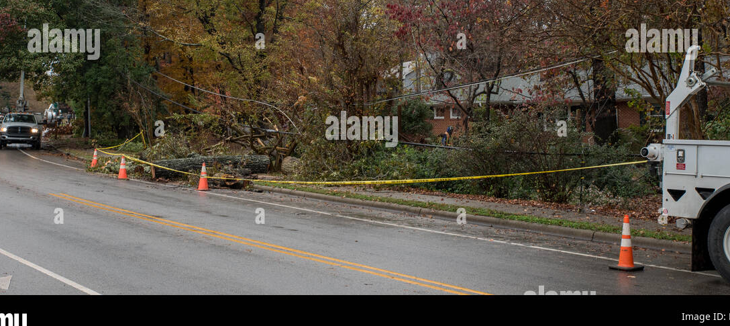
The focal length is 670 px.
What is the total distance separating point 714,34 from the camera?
47.0ft

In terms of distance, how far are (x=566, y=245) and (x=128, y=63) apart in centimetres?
2925

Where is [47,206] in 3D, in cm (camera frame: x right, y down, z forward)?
(-697, 94, 1470)

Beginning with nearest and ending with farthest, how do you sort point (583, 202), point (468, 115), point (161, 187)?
point (583, 202) → point (161, 187) → point (468, 115)

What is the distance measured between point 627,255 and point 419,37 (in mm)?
19245

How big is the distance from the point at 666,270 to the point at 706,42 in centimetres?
839

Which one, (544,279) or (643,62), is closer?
(544,279)

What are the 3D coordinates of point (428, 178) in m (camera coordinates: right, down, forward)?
(1.80, 0.44, 19.01)

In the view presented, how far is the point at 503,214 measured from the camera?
1446 cm

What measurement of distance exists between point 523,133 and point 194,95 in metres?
25.1

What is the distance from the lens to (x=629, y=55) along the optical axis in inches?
630

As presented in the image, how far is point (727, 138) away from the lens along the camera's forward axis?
621 inches

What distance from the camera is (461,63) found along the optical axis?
25.9 m

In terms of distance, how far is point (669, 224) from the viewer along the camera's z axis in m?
13.3

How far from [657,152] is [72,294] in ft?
24.8

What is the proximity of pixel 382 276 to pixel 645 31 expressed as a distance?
945cm

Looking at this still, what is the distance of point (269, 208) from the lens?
15813 millimetres

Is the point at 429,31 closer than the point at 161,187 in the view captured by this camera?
No

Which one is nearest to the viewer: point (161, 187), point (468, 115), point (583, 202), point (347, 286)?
point (347, 286)

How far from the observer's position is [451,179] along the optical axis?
16.4 metres

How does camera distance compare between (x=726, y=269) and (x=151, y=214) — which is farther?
(x=151, y=214)

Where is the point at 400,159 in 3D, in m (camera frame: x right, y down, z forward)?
(1.05, -0.10, 19.88)

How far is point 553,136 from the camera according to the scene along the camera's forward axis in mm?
16115
